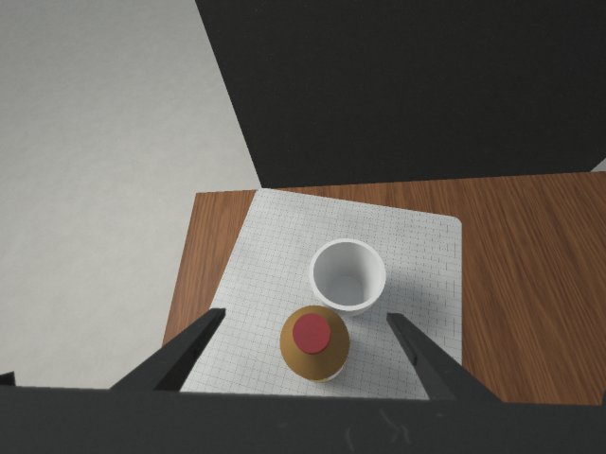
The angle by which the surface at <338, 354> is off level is 54°.
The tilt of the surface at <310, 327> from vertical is 90°.
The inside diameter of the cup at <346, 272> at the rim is 2.7 inches.
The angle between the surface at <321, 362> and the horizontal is 54°.
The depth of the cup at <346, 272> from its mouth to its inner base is 3.0 inches.
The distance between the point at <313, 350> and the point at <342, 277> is 6.4 inches.
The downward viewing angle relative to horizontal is 60°.
